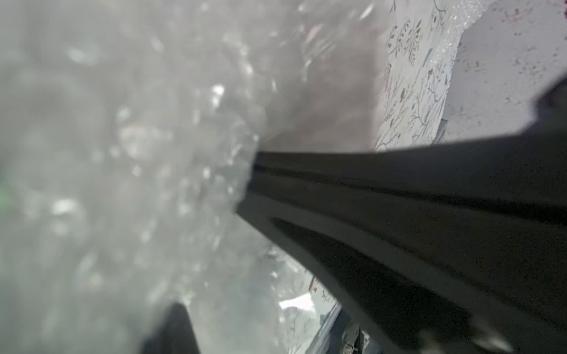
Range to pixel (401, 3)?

About 27.8cm.

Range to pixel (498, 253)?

About 9.2cm.

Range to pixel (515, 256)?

About 9.2cm.

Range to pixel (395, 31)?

About 28.7cm.

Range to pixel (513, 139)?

About 10.0cm.

